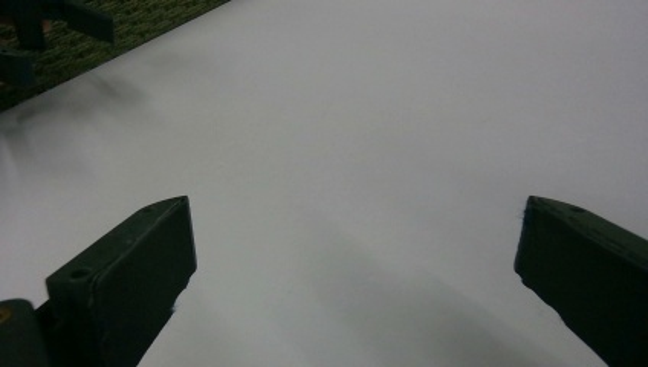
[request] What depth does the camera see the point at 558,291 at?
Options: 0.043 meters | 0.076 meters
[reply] 0.076 meters
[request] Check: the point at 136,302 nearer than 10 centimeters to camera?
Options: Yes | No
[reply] Yes
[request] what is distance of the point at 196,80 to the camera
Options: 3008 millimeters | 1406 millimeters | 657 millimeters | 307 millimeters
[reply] 307 millimeters
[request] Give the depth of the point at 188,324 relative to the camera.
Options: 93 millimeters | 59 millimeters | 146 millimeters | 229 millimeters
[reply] 146 millimeters
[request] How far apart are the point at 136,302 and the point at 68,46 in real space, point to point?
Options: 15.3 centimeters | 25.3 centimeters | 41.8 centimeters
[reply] 41.8 centimeters
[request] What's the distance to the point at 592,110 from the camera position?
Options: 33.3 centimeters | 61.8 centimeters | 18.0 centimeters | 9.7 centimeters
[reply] 18.0 centimeters
